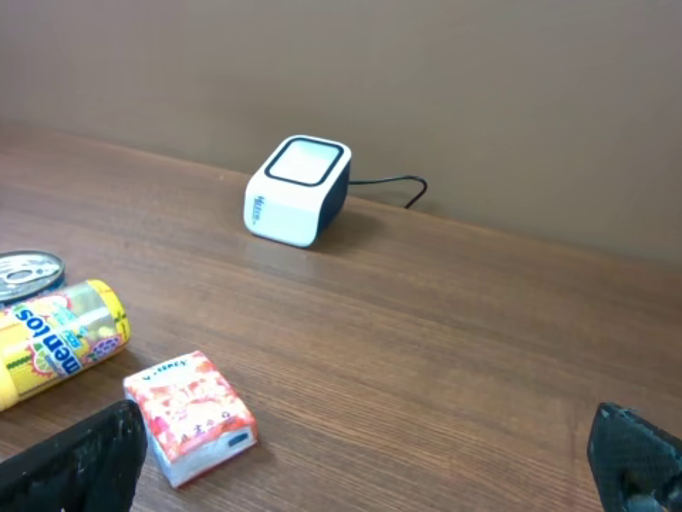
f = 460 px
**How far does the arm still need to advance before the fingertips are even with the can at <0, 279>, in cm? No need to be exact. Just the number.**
24

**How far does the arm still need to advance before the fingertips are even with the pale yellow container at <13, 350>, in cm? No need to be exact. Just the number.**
15

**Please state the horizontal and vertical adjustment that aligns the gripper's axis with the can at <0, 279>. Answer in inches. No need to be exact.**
11 left, 4 down

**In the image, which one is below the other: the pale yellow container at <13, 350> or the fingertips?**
the fingertips

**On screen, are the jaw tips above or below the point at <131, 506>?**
above

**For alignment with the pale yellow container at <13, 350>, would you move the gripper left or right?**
left

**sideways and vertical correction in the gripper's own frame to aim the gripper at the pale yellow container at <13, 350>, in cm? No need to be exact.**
21 left, 9 down

